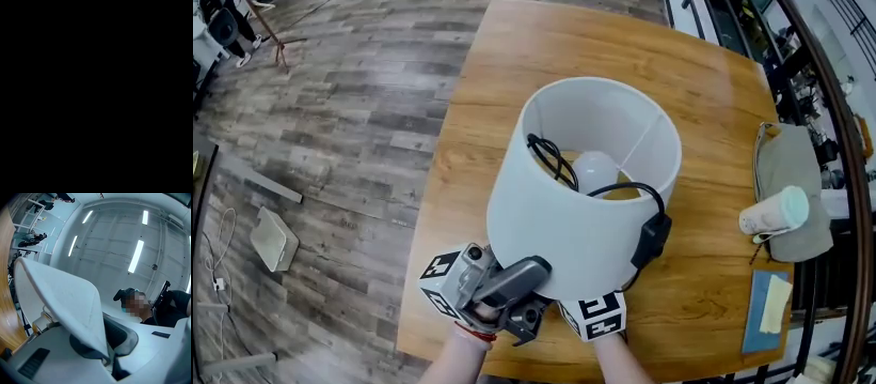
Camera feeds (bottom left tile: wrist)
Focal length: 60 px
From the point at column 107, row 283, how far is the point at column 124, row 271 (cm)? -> It's about 99.8 centimeters.
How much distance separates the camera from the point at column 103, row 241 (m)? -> That's 2.529 meters.
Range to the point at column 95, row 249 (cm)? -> Somewhere near 274.1 centimeters.
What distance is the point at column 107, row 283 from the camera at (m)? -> Maybe 2.738 meters.
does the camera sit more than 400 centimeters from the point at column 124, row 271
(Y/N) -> N
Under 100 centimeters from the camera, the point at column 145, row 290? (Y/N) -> N
